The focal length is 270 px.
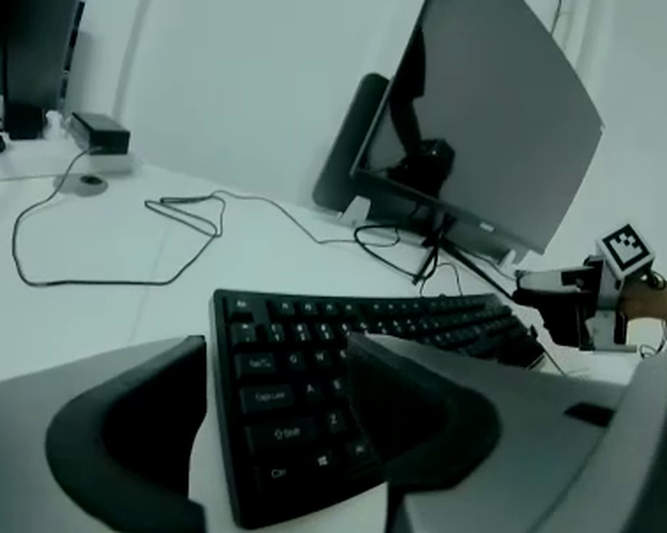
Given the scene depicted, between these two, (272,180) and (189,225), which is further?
(272,180)

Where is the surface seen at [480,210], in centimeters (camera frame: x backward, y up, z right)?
(-46.4, 9.0, 26.9)

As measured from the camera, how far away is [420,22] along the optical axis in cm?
24.0

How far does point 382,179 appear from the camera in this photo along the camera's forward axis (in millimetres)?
353

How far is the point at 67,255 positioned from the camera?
0.506ft

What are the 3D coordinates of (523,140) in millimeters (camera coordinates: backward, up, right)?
(-403, 199, 345)

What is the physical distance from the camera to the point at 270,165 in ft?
1.550

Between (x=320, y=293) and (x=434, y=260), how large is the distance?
296 mm

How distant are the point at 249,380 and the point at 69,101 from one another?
528mm

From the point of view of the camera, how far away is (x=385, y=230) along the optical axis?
21.73 inches

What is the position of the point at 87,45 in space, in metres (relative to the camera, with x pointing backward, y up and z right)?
(-0.214, 0.340, -0.386)

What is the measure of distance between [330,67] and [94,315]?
1.653 ft

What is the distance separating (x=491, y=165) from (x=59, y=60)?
68.7 cm

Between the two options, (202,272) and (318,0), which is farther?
(318,0)

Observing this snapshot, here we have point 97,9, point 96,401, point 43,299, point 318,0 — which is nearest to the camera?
point 96,401

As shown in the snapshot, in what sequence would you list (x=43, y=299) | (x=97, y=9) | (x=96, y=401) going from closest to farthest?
(x=96, y=401) → (x=43, y=299) → (x=97, y=9)

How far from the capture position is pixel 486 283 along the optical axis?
22.91 inches

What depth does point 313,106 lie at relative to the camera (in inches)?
17.11

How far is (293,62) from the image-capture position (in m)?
0.379

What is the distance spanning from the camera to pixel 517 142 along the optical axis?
0.401m

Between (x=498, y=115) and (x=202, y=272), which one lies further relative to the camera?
(x=498, y=115)

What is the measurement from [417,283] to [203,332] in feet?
1.060
